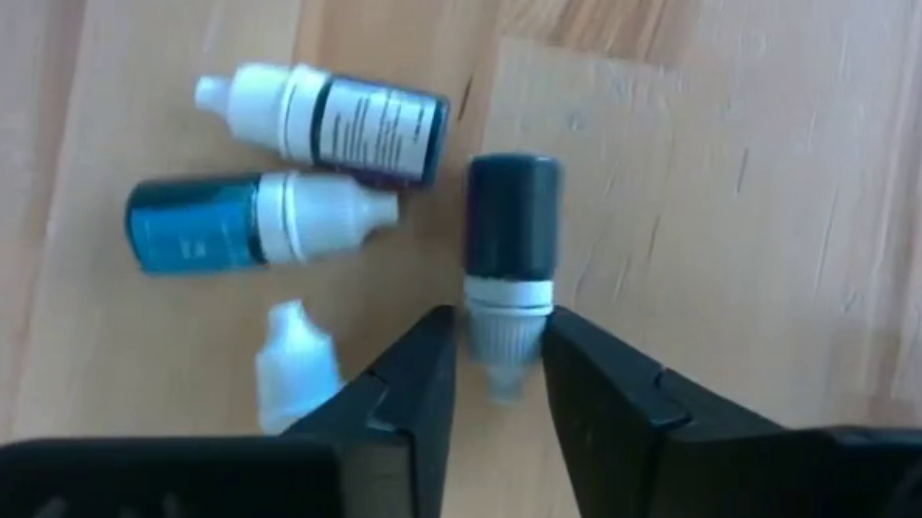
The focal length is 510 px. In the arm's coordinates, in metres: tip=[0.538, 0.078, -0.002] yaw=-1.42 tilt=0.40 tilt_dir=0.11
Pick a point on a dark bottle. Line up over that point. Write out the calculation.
Dark bottle: at (510, 241)
Where the gripper would land: (511, 333)
Error right in the image ~ -0.002 m
Error up in the image ~ 0.020 m
Image right, in the arm's axes = (cos(yaw), sin(yaw)) = (cos(-1.42), sin(-1.42)) = (0.150, -0.989)
Image up, in the arm's axes = (-sin(yaw), cos(yaw)) = (0.989, 0.150)
Move = error right * image right + error up * image up = -0.002 * (0.150, -0.989) + 0.020 * (0.989, 0.150) = (0.019, 0.005) m
New position = tip + move = (0.538, 0.078) + (0.019, 0.005) = (0.557, 0.083) m
Distance to move = sqrt(0.019**2 + 0.005**2) = 0.01965 m
Lined up before moving (within 0.02 m)? 0.01965 < 0.02, so yes
